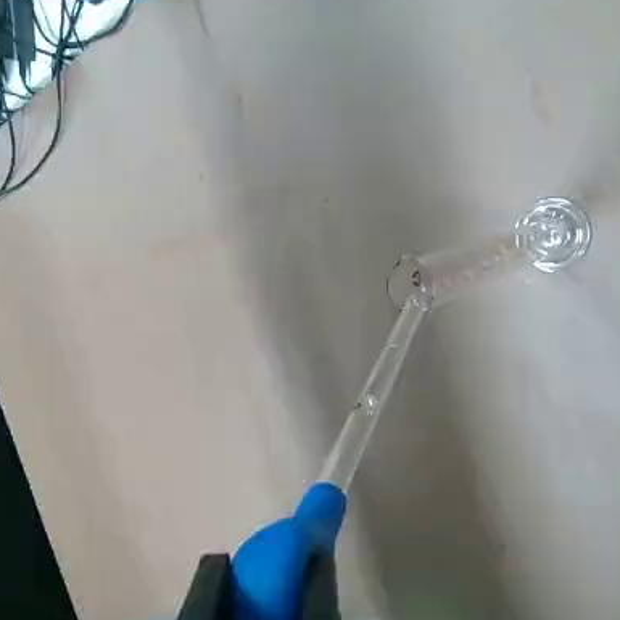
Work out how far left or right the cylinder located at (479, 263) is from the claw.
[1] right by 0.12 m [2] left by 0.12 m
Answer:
[1]
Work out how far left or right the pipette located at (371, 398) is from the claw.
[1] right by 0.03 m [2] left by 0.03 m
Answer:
[1]
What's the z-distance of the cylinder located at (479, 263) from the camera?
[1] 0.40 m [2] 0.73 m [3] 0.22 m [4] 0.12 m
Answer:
[1]
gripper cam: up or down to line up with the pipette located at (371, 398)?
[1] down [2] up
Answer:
[2]
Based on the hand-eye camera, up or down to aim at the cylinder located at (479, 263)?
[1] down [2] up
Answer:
[2]
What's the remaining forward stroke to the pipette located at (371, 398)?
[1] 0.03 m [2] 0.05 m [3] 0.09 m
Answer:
[3]
